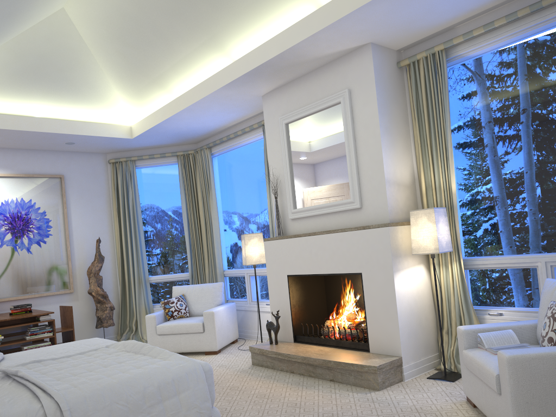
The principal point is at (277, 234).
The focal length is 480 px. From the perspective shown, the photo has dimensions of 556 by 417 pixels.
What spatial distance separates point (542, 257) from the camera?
315cm

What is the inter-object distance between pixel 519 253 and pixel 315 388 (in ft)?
5.61

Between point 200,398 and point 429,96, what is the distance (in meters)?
2.72

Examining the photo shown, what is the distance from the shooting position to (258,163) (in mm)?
5476

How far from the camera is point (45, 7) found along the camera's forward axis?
13.6ft

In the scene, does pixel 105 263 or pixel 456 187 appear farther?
pixel 105 263

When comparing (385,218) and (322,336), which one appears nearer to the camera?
(385,218)

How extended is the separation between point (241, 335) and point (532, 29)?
13.9ft

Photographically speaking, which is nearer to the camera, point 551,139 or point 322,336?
point 551,139

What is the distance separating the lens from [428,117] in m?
3.65

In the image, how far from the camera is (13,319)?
4.72 metres

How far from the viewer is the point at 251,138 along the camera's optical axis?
5.44 m

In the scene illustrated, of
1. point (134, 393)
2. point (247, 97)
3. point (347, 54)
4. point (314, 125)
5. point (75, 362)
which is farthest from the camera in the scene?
point (247, 97)

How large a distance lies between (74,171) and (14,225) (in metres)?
0.98

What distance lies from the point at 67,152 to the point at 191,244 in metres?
1.93

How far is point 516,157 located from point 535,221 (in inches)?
18.0

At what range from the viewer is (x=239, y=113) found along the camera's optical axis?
514 cm

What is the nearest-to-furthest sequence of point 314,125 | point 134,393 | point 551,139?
point 134,393 → point 551,139 → point 314,125

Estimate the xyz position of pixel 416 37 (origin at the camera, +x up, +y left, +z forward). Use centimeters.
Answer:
(148, -104, 361)

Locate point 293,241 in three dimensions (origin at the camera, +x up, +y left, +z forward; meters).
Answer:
(-0.06, -0.14, 4.25)

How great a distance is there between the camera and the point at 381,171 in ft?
11.8

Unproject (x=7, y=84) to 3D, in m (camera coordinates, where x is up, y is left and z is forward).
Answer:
(1.48, 2.68, 4.76)

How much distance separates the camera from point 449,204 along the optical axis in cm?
353
